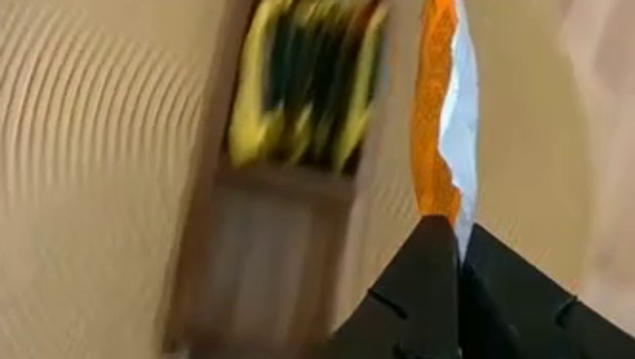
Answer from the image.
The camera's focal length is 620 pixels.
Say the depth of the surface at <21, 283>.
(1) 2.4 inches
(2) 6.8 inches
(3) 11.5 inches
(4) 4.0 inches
3
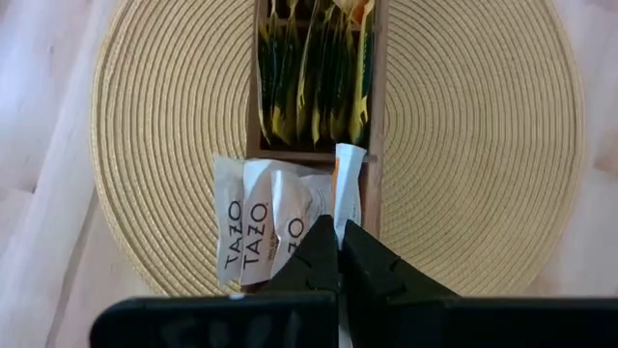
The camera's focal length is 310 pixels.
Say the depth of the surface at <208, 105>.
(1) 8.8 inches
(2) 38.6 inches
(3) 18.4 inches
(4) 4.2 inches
1
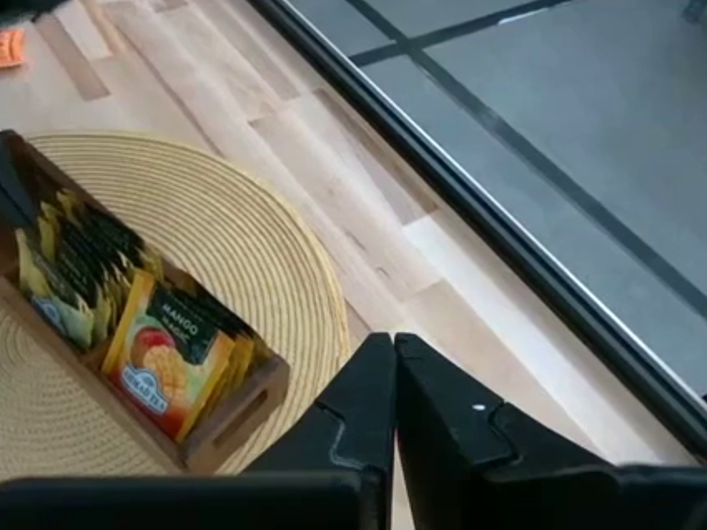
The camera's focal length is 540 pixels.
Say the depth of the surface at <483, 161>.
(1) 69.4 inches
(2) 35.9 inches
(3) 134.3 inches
1
